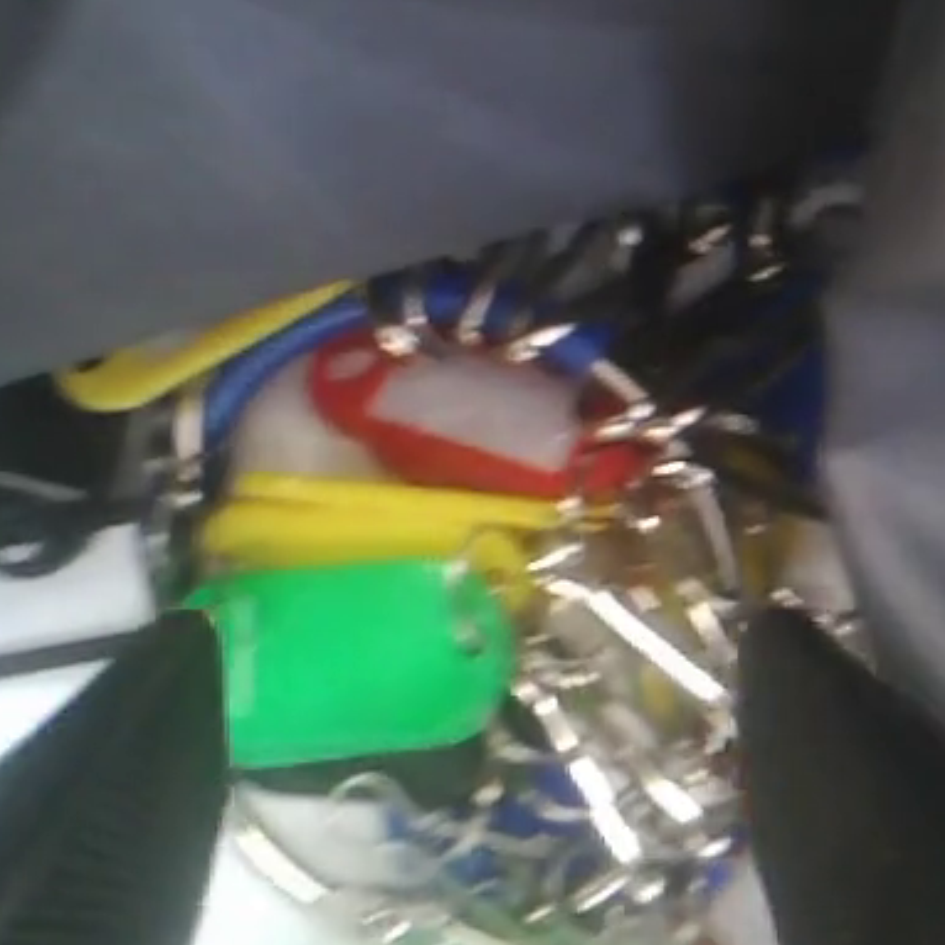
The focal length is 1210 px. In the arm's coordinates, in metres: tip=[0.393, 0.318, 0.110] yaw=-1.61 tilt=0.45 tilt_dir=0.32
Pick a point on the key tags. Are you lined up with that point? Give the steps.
Key tags: at (361, 657)
Going straight down, the gripper lands at: (524, 660)
Error right in the image ≈ -0.020 m
Error up in the image ≈ 0.000 m
Image right, in the arm's axes = (cos(yaw), sin(yaw)) = (cos(-1.61), sin(-1.61)) = (-0.039, -0.999)
Image up, in the arm's axes = (-sin(yaw), cos(yaw)) = (0.999, -0.039)
Move = error right × image right + error up × image up = -0.020 × (-0.039, -0.999) + 0.000 × (0.999, -0.039) = (0.001, 0.020) m
New position = tip + move = (0.393, 0.318) + (0.001, 0.020) = (0.394, 0.338) m
Length of the move = √(0.001² + 0.020²) = 0.02002 m
Lined up (within 0.02 m)? 0.02002 ≥ 0.02, so no
